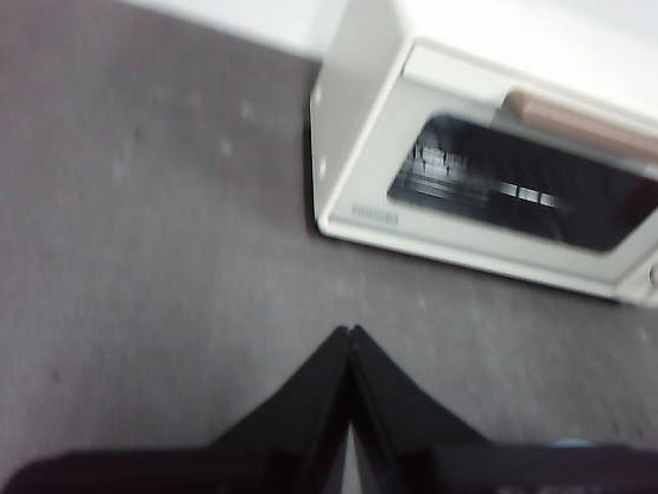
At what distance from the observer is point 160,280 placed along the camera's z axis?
0.378 metres

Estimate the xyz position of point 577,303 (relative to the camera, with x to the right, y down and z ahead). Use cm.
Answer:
(24.8, 5.6, 53.2)

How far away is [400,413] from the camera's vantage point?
88 mm

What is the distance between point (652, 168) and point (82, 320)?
0.410 meters

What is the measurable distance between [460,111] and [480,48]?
0.041 m

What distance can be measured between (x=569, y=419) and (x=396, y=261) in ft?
0.612

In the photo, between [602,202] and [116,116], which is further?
[116,116]

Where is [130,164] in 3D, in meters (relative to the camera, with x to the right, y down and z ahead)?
(-0.162, -0.068, 0.446)

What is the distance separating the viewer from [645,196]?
422mm

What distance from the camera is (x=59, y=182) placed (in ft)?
1.336

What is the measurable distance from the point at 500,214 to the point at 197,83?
0.338m

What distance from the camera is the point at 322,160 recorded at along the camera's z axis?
460 mm

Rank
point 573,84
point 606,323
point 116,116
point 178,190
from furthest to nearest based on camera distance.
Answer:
1. point 606,323
2. point 116,116
3. point 178,190
4. point 573,84

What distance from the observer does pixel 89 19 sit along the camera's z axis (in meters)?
0.576

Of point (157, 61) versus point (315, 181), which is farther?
point (157, 61)

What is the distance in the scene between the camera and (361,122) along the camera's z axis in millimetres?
373

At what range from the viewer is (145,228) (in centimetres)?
40.6

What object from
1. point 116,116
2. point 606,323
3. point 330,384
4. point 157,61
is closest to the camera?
point 330,384

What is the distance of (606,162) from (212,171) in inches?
12.54

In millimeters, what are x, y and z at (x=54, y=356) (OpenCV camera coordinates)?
(-157, 63, 317)

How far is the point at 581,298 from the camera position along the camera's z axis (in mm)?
540

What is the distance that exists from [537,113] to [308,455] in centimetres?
31.2

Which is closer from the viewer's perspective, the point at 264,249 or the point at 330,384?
the point at 330,384
